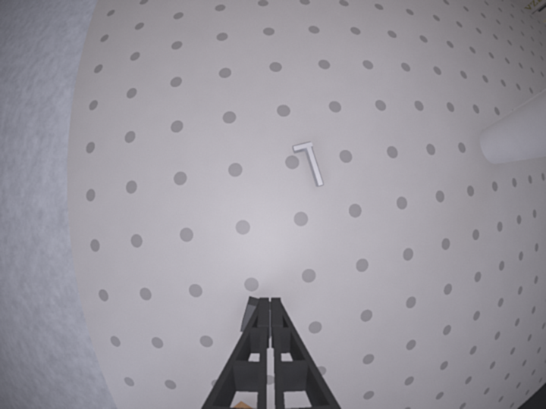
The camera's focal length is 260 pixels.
Question: need to line up on the hex key, how much each way
Reply in plain English.
Answer: Shift it 0.035 meters to the right and 0.079 meters up.

Question: If the end effector travels 0.063 meters straight along where it's pointed, does it stop short of the point at (293, 187)? Return a boolean.
Answer: true

Question: Sideways and up-down adjustment to point the claw at the point at (332, 190)? Reply in plain English.
Answer: You'd go 0.054 meters to the right and 0.054 meters up.

Question: Test item: indicate whether the point at (182, 212) is located left or right of the gripper. Reply in plain English.
Answer: Left, as far as I can tell.

Question: lateral offset of the point at (293, 187) from the gripper fingers? Reply in plain English.
Answer: 0.020 meters to the right, approximately.

